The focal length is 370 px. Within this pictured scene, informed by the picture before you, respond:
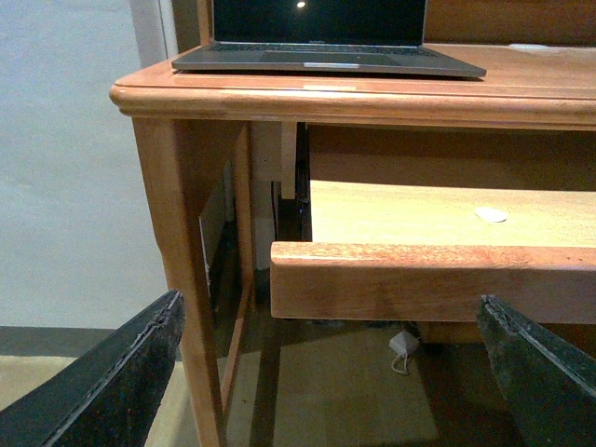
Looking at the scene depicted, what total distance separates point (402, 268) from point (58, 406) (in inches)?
6.83

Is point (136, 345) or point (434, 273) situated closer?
point (136, 345)

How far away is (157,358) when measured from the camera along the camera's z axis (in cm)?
8.5

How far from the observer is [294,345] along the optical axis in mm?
1035

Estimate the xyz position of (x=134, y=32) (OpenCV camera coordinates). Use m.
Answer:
(-0.246, -0.296, 0.555)

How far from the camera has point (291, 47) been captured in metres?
0.461

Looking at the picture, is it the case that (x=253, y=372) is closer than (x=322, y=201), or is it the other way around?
(x=322, y=201)

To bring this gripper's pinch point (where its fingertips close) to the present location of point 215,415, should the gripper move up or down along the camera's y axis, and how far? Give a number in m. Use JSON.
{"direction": "down", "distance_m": 0.262}

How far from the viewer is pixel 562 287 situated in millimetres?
208

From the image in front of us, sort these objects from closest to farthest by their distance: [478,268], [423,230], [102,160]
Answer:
[478,268], [423,230], [102,160]

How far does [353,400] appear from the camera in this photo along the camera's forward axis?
2.931 ft

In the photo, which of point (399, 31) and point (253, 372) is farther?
point (253, 372)

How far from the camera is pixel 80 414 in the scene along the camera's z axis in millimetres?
60

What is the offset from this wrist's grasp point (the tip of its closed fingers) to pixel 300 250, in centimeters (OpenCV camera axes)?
(-0.7, -1.0, 10.6)

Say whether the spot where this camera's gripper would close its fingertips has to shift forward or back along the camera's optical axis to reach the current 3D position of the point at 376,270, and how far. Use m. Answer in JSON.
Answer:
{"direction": "forward", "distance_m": 0.103}

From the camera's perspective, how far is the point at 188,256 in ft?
1.299

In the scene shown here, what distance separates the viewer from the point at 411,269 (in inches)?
8.04

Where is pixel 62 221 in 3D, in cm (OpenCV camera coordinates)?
(-45.2, -1.5, 71.0)

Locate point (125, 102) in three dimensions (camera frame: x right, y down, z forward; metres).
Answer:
(-0.136, -0.100, 0.292)

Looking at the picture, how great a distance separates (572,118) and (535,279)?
0.578 ft

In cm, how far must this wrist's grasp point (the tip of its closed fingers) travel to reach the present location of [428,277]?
12.3

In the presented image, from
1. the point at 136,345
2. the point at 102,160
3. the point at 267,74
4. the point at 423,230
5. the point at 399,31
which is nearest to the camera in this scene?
the point at 136,345

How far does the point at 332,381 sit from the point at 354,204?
2.493 ft

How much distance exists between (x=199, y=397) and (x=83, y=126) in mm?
478

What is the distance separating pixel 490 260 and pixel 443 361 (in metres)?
0.916

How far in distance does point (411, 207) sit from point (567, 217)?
124mm

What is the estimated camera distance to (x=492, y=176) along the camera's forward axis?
0.359m
